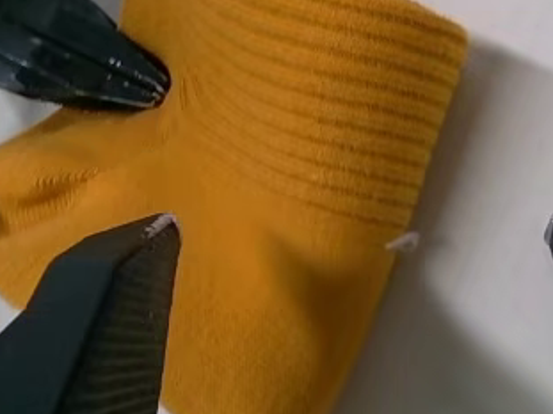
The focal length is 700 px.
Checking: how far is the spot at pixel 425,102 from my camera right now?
about 4.3 inches
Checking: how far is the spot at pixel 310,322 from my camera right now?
about 4.6 inches
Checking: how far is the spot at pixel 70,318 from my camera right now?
about 2.8 inches
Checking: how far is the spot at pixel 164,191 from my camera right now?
about 5.8 inches
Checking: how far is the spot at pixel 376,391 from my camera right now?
about 4.6 inches
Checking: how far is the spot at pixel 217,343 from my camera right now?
about 4.9 inches
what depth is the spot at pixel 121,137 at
about 6.4 inches
